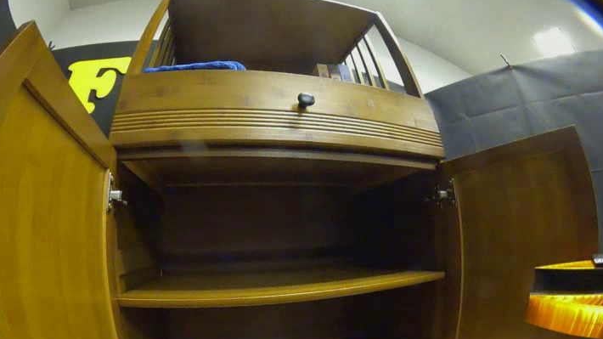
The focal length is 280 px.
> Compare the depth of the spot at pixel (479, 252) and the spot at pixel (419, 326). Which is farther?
That would be the spot at pixel (419, 326).
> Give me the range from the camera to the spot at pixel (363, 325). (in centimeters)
Depth: 65.8 cm.
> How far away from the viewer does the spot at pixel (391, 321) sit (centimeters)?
Its depth is about 56.3 cm.
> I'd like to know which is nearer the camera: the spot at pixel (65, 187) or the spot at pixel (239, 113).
The spot at pixel (65, 187).
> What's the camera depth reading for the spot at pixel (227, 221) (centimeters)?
Looks like 67.5 cm.
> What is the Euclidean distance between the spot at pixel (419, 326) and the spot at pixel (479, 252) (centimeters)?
24.7 cm
